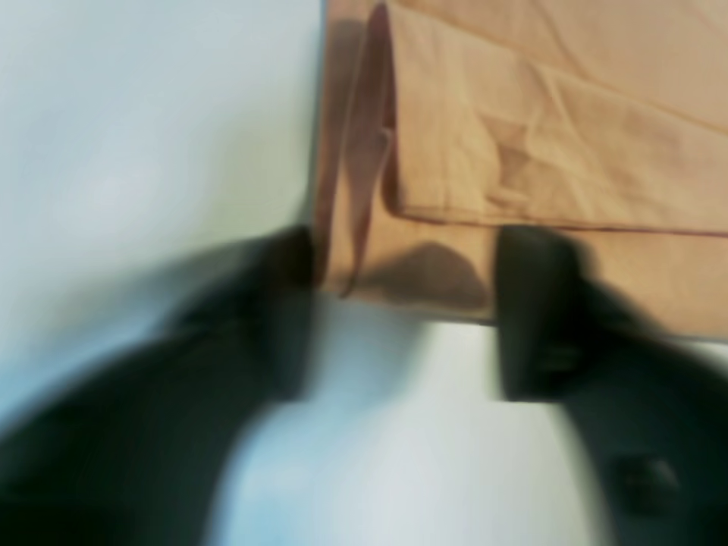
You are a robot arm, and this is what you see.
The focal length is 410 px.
<question>what is distance of the spot at pixel 356,456 to the camera
(A) 9.0 inches
(B) 4.3 inches
(C) 2.1 inches</question>
<answer>B</answer>
<question>Work out how far the spot at pixel 356,456 is from the spot at pixel 13,394.
(A) 1.8 inches
(B) 3.1 inches</question>
<answer>B</answer>
<question>What's the depth of the spot at pixel 456,372 in this frame?
(A) 4.7 inches
(B) 2.2 inches</question>
<answer>A</answer>
<question>Could you estimate how far the spot at pixel 184,32 is from the camera?
(A) 4.4 inches
(B) 2.3 inches</question>
<answer>A</answer>
<question>What's the range from the camera to the spot at pixel 1,50?
(A) 4.1 inches
(B) 2.8 inches</question>
<answer>A</answer>
